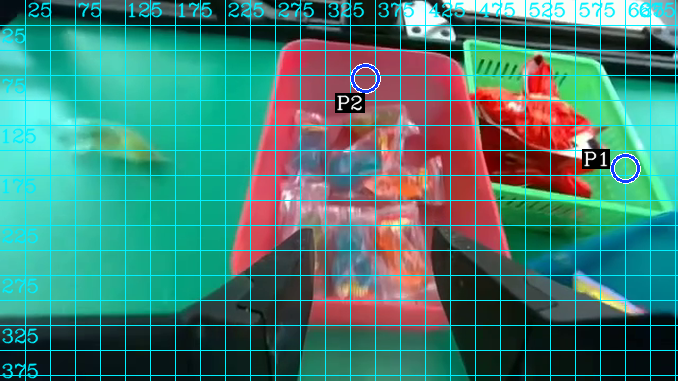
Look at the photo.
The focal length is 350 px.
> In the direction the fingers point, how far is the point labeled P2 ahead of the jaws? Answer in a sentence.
The axial distance from the jaws to the point labeled P2 is 184 mm.
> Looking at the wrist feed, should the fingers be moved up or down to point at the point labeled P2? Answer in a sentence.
In my own camera frame, to point at the point labeled P2 I have to go up.
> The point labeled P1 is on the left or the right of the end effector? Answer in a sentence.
Horizontally, the point labeled P1 is offset from the gripper to the right.
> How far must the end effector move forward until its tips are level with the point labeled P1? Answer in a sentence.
Measured along the approach axis, the fingertips are short of the point labeled P1 by 121 mm.
